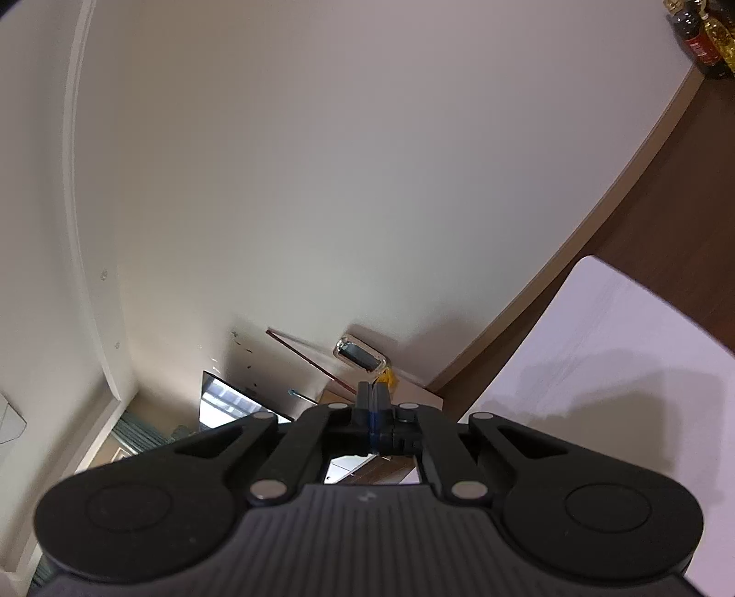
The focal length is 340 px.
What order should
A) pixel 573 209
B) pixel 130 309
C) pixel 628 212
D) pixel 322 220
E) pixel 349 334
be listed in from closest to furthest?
pixel 628 212 < pixel 573 209 < pixel 322 220 < pixel 349 334 < pixel 130 309

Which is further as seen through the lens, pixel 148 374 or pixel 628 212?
pixel 148 374

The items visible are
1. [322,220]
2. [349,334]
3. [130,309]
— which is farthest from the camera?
[130,309]

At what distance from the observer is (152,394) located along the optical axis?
2.995 meters

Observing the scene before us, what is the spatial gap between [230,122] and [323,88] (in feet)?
1.470

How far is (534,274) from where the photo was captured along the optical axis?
1.352m

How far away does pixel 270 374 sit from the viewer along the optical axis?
219.1 cm

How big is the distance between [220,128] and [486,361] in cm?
165.3

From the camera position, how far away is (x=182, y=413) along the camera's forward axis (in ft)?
9.937

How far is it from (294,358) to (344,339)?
0.419 meters

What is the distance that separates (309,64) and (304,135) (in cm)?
30.0

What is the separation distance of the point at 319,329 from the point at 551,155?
1.403 meters

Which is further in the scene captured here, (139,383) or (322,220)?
(139,383)

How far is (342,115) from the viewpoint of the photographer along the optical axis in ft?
3.722

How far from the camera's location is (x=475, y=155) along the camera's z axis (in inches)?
44.20

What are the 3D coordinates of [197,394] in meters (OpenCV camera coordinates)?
(-1.512, 0.729, 2.659)

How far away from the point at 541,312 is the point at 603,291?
4.217 feet

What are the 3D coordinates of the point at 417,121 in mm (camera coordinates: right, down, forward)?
(174, -690, 1093)

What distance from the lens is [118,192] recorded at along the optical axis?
1563 mm

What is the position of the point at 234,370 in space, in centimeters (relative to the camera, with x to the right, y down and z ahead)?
(-97.2, 42.1, 228.8)

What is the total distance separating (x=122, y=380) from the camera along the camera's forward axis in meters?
2.674

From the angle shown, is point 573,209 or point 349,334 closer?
point 573,209

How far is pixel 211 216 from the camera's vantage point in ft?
5.064
